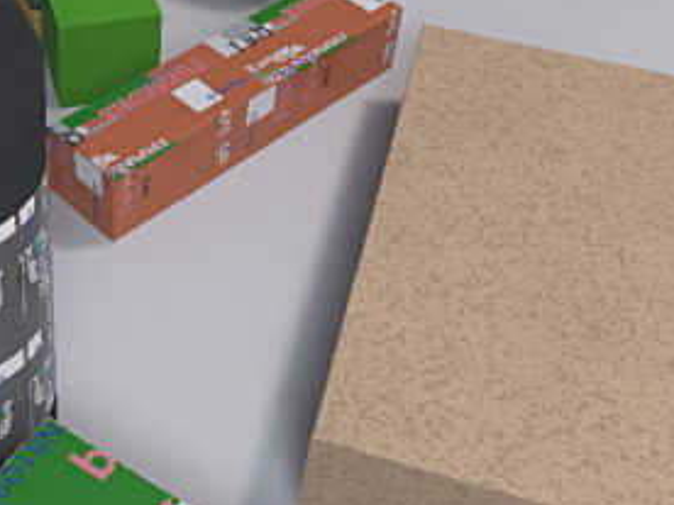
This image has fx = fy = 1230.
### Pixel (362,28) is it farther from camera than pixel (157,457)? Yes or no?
Yes.

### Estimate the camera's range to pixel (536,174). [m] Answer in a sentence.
By my estimate, pixel (536,174) is 0.531 meters from the camera.

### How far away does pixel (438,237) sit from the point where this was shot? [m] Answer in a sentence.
From where the picture was taken, pixel (438,237) is about 0.498 meters away.

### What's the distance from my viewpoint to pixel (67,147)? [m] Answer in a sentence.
Pixel (67,147) sits 0.524 meters from the camera.

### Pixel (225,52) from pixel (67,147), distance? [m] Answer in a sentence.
In the real scene, pixel (225,52) and pixel (67,147) are separated by 0.097 meters, point to point.

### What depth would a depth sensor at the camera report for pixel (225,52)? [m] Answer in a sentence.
Pixel (225,52) appears at a camera distance of 0.577 meters.

